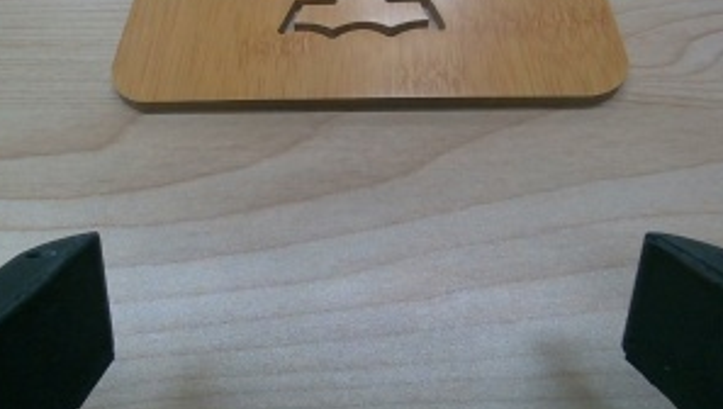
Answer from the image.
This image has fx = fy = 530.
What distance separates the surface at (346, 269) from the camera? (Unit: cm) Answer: 11.9 cm
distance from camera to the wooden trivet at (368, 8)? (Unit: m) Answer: 0.155 m
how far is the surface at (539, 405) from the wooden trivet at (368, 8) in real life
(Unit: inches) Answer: 4.5 in
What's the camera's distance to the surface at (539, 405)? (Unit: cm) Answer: 10.5 cm
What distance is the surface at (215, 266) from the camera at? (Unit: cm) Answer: 11.9 cm
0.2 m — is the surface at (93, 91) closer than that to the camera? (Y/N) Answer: Y
